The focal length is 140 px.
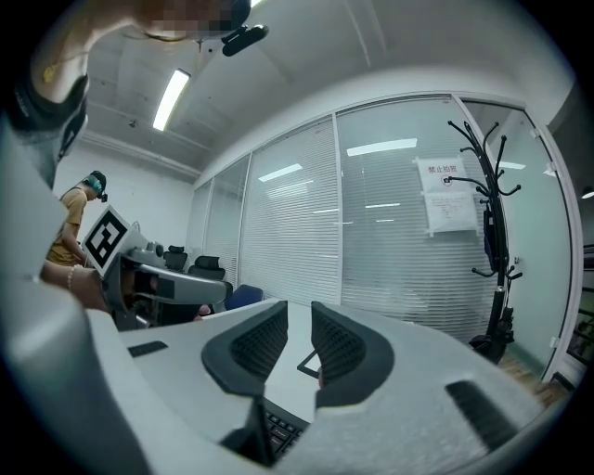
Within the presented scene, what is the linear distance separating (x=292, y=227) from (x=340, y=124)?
98.6 cm

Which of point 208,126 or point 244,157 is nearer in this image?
point 244,157

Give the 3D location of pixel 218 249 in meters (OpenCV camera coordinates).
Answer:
(-1.061, 0.220, 1.735)

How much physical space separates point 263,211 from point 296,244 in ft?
1.683

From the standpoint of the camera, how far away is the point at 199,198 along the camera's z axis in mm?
2583

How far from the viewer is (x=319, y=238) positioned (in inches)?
38.01

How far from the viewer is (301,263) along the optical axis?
3.339 feet

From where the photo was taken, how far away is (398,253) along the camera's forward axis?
680mm

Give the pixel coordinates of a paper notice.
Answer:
(449, 206)

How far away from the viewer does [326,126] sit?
3.508 feet

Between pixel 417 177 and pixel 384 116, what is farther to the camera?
pixel 384 116

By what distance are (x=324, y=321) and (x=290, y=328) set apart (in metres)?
0.658

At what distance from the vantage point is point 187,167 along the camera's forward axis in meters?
2.530

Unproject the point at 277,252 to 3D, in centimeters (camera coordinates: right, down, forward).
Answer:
(-15.8, 16.7, 115.3)

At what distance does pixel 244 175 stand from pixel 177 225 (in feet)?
7.818

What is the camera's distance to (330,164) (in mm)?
995

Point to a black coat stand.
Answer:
[488,232]

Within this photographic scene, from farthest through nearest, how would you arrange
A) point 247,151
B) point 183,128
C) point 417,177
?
point 183,128 > point 247,151 > point 417,177

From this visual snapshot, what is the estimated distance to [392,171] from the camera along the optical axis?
742mm
